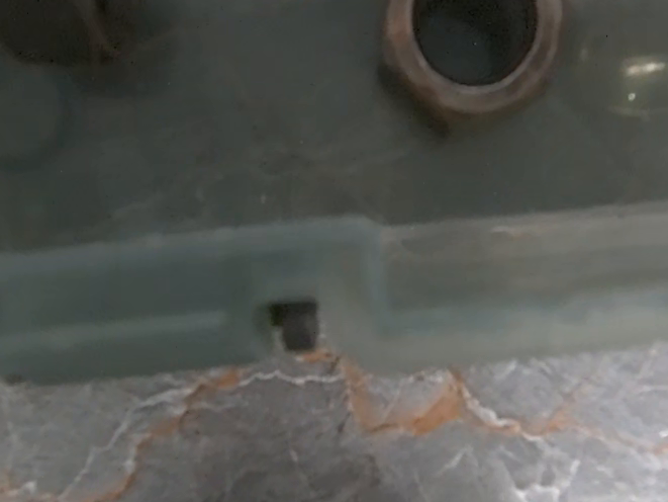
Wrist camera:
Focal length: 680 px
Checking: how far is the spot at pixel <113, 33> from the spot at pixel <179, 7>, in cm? 0.8
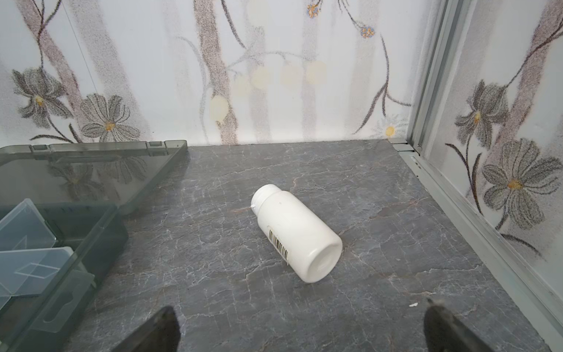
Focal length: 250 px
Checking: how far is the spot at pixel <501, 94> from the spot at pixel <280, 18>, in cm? 34.3
